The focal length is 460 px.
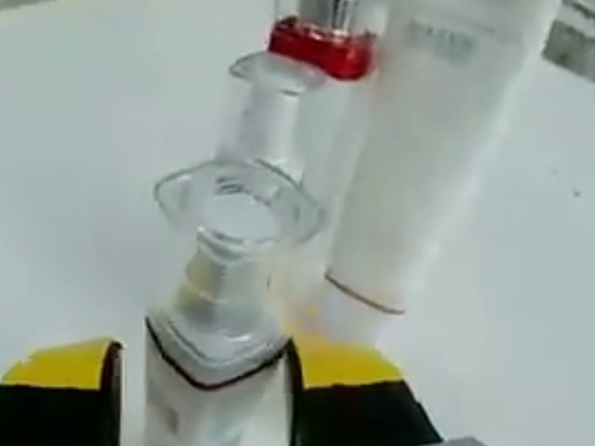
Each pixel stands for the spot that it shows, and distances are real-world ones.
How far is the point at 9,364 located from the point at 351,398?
5.76 inches

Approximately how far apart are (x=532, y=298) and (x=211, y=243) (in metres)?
0.244

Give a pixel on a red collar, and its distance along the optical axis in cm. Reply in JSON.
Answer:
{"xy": [318, 29], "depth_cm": 14.6}

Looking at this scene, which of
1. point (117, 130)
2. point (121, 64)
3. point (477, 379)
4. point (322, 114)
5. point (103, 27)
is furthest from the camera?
point (103, 27)

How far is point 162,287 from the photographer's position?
213 millimetres

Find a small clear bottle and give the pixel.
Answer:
[215, 324]

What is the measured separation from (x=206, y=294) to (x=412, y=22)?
0.100m

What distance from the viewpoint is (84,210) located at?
0.783 ft

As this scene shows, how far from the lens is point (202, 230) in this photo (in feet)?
0.275

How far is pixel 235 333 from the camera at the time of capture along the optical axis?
0.307 ft

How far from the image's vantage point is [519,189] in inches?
14.24

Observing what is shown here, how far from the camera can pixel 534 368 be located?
0.716 ft

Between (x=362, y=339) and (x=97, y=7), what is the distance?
0.559 m

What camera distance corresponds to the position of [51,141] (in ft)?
0.919

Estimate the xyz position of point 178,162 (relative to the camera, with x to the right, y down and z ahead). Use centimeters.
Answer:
(-7.7, -3.9, 29.3)

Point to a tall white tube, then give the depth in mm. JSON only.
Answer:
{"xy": [442, 95], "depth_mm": 135}

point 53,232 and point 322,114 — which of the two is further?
point 53,232

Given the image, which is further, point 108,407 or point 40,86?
point 40,86

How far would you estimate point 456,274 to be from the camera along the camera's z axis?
26.5 centimetres

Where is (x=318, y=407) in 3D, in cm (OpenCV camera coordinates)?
(0.5, 3.5, 8.4)
